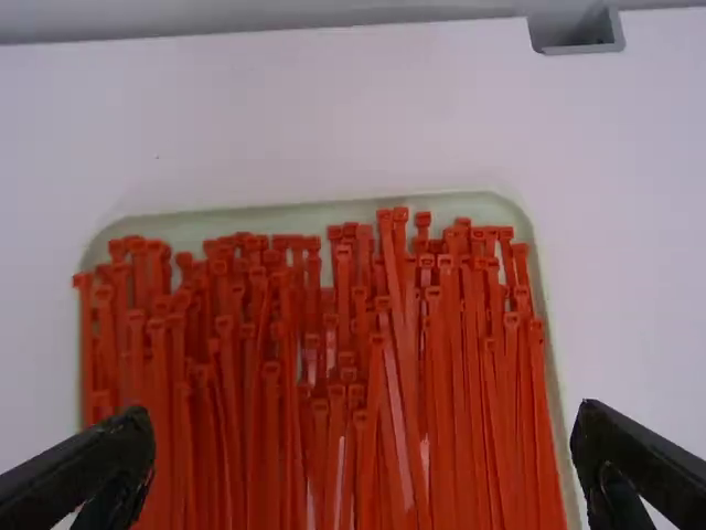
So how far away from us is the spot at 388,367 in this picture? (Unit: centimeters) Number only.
24
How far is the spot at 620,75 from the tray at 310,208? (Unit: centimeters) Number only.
23
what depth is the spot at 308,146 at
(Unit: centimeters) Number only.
27
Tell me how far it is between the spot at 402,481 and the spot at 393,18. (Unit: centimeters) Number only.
30
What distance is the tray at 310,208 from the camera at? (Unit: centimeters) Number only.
26
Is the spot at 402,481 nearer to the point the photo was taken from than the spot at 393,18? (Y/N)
Y
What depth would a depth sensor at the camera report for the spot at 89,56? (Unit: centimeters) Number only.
27
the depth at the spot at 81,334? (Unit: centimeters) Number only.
23
